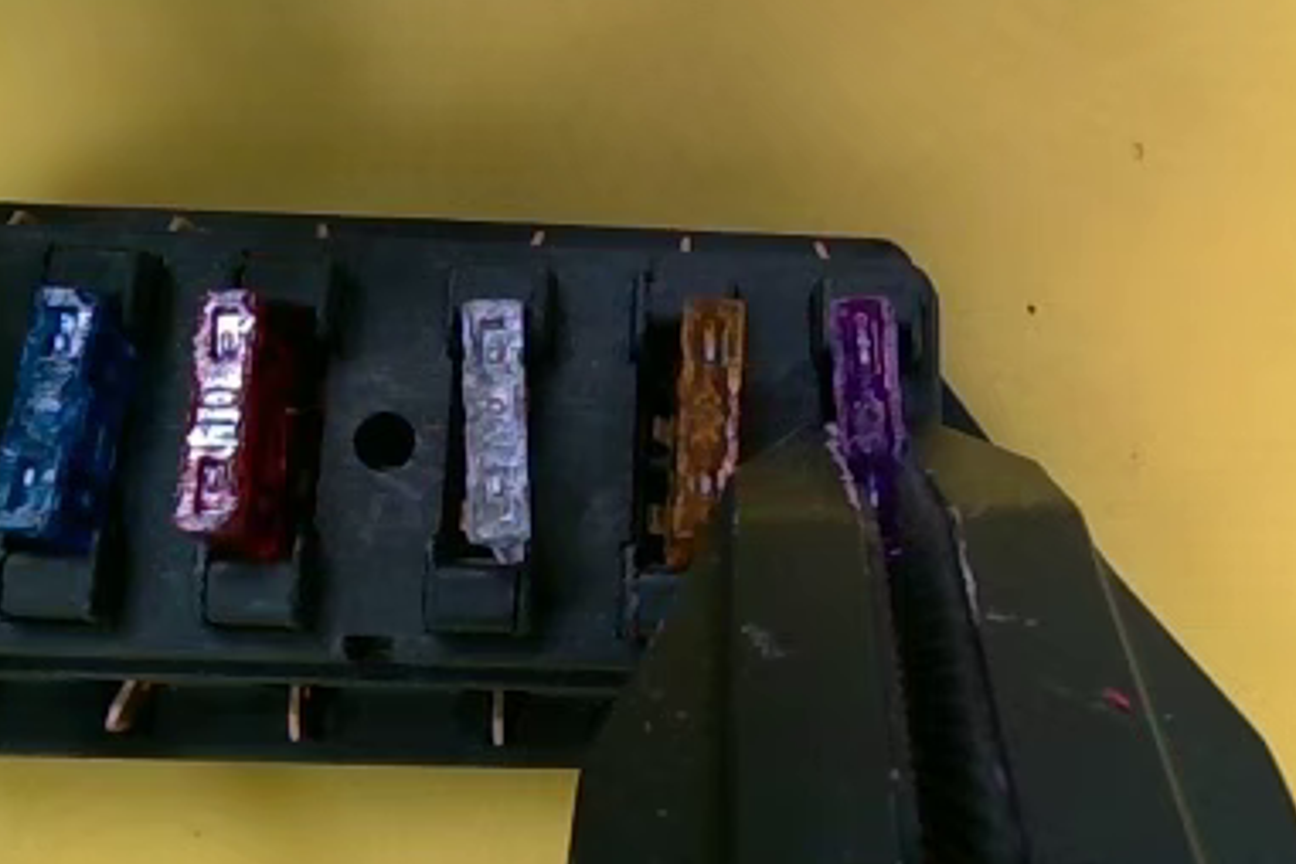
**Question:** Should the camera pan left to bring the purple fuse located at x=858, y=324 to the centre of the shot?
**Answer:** No

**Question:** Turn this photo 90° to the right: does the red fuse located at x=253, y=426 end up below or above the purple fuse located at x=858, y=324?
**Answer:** Above

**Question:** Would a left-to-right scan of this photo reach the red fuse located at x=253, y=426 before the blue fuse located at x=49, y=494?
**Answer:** No

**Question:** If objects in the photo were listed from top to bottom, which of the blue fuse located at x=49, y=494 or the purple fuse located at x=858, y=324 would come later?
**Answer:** The blue fuse

